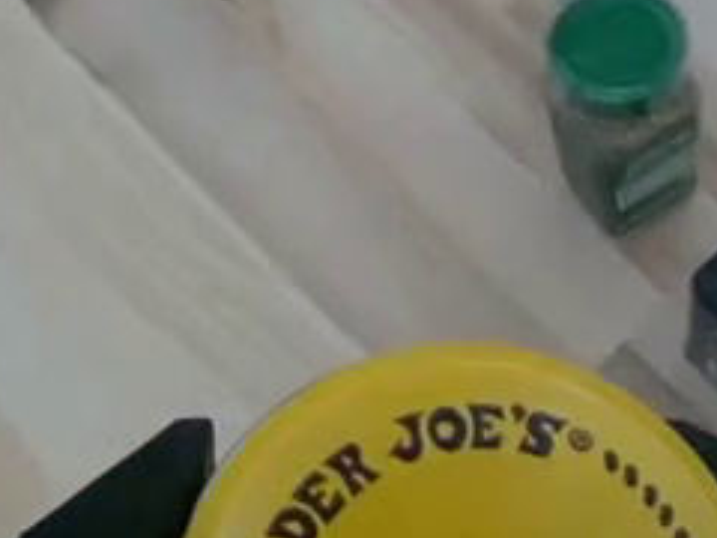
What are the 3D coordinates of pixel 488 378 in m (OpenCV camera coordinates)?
(0.010, 0.009, 0.076)

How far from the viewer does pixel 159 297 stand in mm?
286

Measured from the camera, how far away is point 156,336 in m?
0.281

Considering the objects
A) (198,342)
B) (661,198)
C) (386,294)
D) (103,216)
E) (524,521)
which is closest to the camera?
(524,521)

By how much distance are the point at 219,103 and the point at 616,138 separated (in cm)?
23.3

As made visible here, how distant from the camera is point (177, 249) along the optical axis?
291mm

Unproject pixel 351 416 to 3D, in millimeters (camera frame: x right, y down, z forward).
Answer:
(-1, 11, 75)

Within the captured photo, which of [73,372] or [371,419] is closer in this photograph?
[371,419]

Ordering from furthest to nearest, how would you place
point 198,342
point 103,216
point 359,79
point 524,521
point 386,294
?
point 359,79
point 386,294
point 103,216
point 198,342
point 524,521

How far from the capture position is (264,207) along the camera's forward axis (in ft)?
1.528

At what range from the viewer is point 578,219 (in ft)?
1.368

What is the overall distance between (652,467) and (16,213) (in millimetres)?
276

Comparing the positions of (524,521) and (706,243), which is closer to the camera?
(524,521)

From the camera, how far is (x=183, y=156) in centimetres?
49.1

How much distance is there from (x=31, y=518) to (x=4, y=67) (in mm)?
160

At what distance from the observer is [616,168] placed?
34.8cm

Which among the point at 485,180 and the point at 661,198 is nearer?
the point at 661,198

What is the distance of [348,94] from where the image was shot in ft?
1.562

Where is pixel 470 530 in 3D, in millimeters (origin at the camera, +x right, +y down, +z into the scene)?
(8, 20, 73)

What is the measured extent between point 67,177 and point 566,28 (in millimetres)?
172

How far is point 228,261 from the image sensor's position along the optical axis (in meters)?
0.284

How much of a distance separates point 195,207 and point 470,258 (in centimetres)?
16.4

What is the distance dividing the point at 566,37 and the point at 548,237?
113 millimetres
